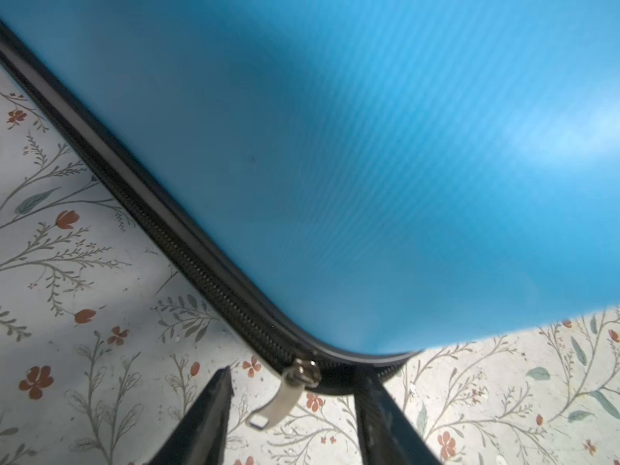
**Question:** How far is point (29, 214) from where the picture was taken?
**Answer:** Around 18.1 centimetres

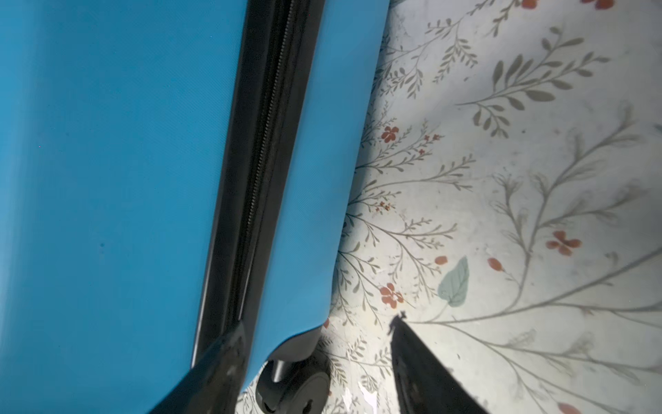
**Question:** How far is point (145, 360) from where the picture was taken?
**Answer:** Around 10.5 centimetres

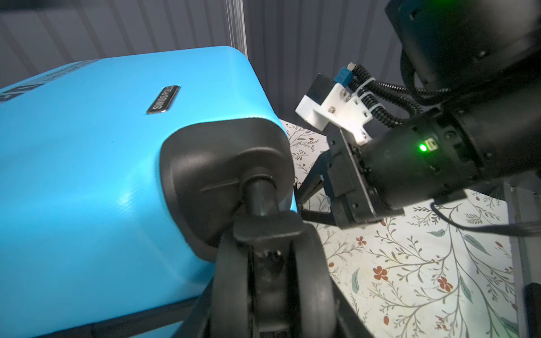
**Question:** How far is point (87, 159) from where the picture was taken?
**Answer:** Around 8.6 centimetres

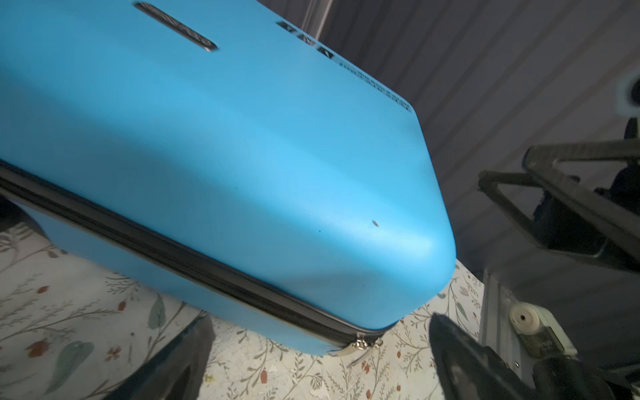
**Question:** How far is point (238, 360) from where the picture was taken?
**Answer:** Around 22.9 centimetres

